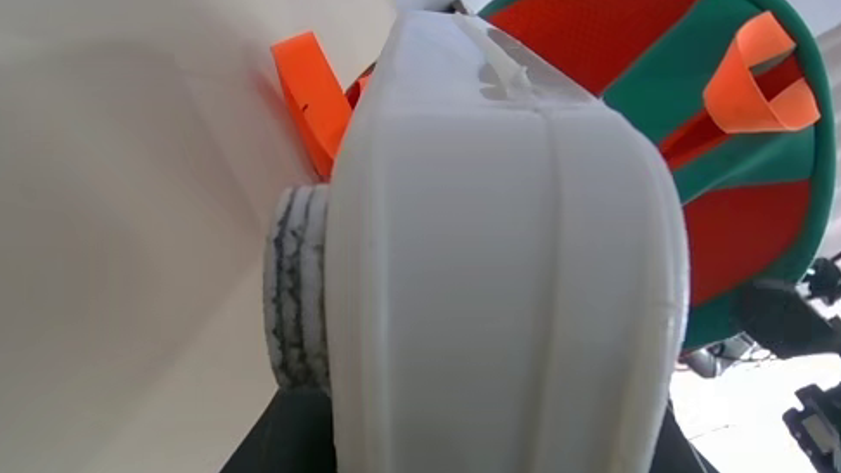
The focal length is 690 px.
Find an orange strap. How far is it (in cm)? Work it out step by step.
Position in the image: (310, 84)
Edge pixels: (293, 116), (344, 93)
Size in the image = √((344 - 293)² + (116 - 93)²) = 56 px
True size ≈ 2.7 cm
Distance from the camera = focal length · true size / size in the image = 690 · 2.7 / 56 = 33.3 cm
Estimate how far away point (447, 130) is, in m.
0.06
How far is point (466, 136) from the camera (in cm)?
6.0
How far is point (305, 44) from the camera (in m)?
0.32
